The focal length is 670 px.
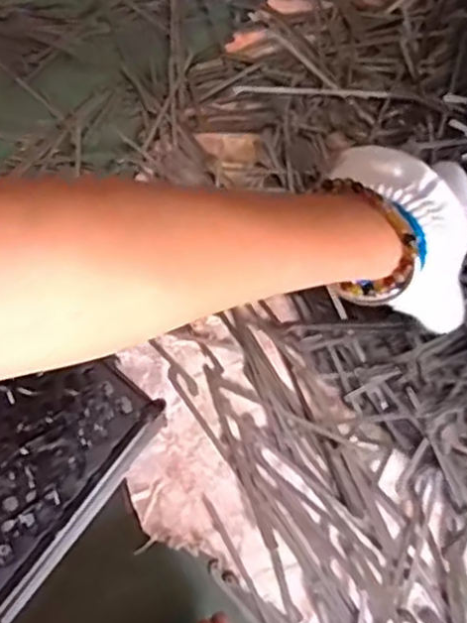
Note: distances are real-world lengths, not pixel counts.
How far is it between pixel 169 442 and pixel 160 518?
0.043 metres

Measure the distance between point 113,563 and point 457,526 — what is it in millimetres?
207

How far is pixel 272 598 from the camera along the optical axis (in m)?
0.436

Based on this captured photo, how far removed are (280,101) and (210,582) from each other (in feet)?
1.062

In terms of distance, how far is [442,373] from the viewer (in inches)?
17.58

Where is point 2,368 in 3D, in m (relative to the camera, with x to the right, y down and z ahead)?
(-0.082, 0.019, 0.237)

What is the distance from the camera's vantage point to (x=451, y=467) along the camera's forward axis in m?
0.460

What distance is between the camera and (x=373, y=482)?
454mm

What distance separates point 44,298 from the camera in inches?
8.17

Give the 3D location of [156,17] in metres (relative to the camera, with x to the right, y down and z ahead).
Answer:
(-0.060, -0.235, 0.498)

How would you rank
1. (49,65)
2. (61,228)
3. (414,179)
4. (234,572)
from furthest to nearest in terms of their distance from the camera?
(49,65) → (234,572) → (414,179) → (61,228)

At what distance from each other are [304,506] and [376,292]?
166mm

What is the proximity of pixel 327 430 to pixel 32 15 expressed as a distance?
0.374 m

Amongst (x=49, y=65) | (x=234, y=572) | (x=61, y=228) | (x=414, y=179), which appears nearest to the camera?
(x=61, y=228)

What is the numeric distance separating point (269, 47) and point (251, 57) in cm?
1.7

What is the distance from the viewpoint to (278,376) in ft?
1.506

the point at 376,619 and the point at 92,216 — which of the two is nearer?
the point at 92,216

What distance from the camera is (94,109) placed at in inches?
19.05

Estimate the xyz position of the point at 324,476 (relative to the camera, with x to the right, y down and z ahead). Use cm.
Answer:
(5.2, 9.6, 45.1)

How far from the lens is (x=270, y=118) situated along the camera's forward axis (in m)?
0.497

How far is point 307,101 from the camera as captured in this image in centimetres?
49.6

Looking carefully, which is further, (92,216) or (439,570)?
(439,570)

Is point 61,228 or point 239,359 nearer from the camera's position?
point 61,228
